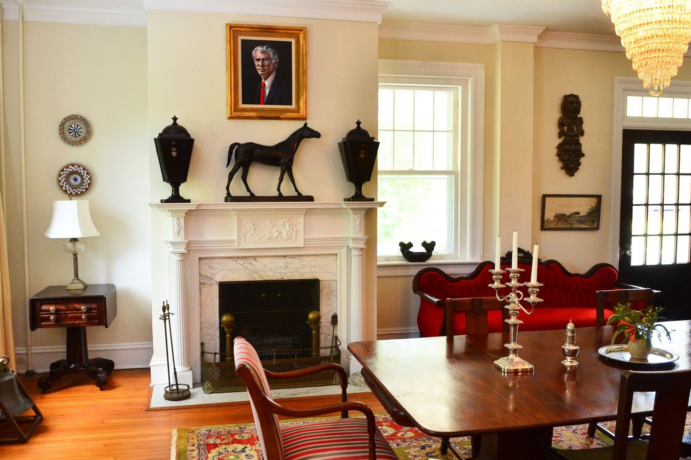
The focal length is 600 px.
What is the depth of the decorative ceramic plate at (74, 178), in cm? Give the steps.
Edges: (71, 162), (71, 198)
Physical span ~ 27.6 cm
Span in pixels = 198 - 162 = 36 px
Depth = focal length * physical span / span in pixels = 600 * 27.6 / 36 = 460.0 cm
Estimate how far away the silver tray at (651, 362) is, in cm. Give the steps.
Edges: (598, 350), (678, 359)
Physical span ~ 35.1 cm
Span in pixels = sqrt((678 - 598)**2 + (359 - 350)**2) = 81 px
Depth = focal length * physical span / span in pixels = 600 * 35.1 / 81 = 260.0 cm
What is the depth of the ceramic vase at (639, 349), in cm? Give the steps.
Edges: (627, 349), (651, 349)
Physical span ~ 10.0 cm
Span in pixels = 651 - 627 = 24 px
Depth = focal length * physical span / span in pixels = 600 * 10.0 / 24 = 250.0 cm
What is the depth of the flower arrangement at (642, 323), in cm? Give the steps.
Edges: (611, 339), (670, 335)
Physical span ~ 24.9 cm
Span in pixels = sqrt((670 - 611)**2 + (339 - 335)**2) = 59 px
Depth = focal length * physical span / span in pixels = 600 * 24.9 / 59 = 253.2 cm
